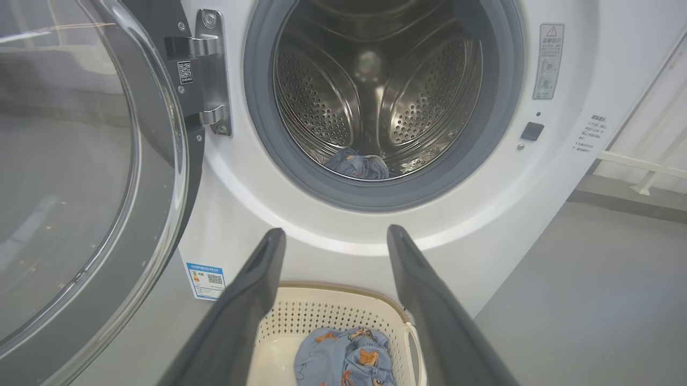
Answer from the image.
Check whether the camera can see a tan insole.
nope
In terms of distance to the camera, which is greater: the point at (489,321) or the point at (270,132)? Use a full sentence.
Looking at the point at (489,321) and the point at (270,132), the one further back is the point at (489,321).
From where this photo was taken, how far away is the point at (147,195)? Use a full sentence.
The point at (147,195) has a depth from the camera of 19.9 centimeters.
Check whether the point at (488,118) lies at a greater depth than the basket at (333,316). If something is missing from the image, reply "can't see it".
nope
